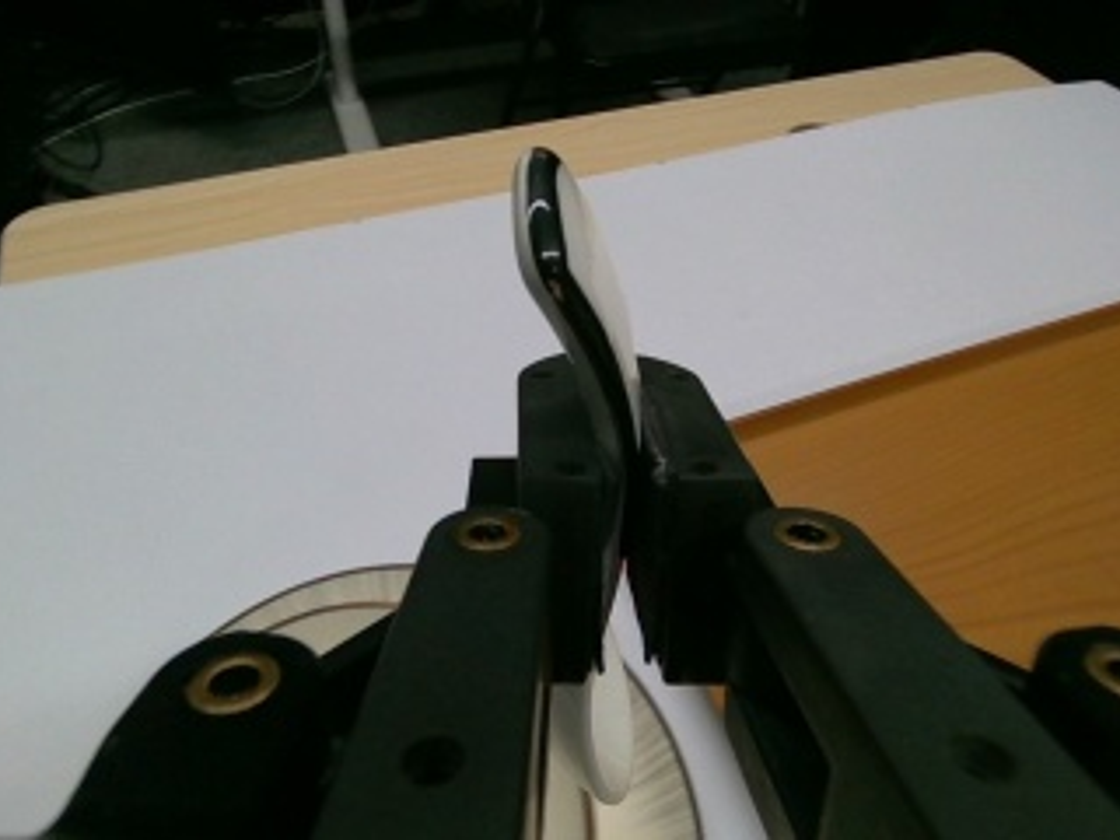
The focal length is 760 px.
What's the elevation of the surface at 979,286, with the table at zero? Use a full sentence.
Relative to the table, the height of the surface at 979,286 is 0mm.

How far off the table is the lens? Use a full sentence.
The camera is 277mm above the table.

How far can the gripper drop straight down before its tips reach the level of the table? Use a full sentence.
The fingertips are 188mm off the table.

